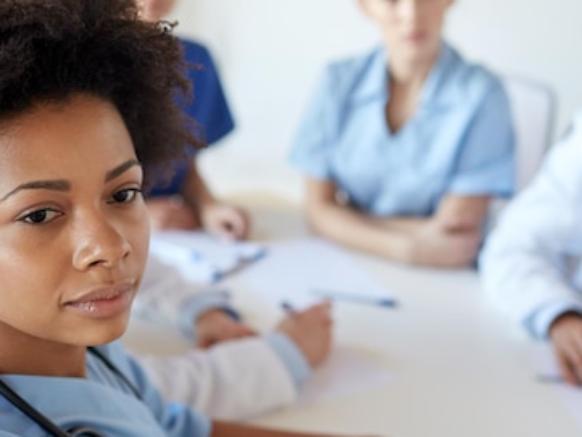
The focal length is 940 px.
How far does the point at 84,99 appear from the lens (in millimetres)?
777

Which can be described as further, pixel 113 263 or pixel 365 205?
pixel 365 205

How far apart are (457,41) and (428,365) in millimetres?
1858

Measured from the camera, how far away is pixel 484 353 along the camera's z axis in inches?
54.6

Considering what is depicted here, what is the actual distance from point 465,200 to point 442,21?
1.33ft

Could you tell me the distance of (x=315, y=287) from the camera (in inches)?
63.7

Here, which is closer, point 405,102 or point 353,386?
point 353,386

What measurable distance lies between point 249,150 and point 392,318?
2296mm

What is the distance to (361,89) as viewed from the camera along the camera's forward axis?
211cm

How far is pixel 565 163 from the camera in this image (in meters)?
1.68

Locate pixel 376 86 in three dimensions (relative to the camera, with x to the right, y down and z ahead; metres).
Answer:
(0.19, -0.29, 2.07)

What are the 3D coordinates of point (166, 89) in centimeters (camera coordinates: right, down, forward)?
(-12, -13, 92)

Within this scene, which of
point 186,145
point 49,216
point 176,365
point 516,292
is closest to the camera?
point 49,216

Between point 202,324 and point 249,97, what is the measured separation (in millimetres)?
2342

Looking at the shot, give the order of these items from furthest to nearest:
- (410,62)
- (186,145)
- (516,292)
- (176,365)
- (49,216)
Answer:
(410,62)
(516,292)
(176,365)
(186,145)
(49,216)

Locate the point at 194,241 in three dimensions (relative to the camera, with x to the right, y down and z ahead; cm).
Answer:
(-19, 4, 184)

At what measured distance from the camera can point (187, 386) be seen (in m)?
1.23

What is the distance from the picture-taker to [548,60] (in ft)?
9.35

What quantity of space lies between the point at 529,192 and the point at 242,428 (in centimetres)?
84

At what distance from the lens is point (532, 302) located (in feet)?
4.76

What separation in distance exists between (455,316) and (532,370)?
199 mm

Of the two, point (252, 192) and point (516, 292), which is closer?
point (516, 292)

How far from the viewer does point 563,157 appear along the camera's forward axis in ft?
5.54
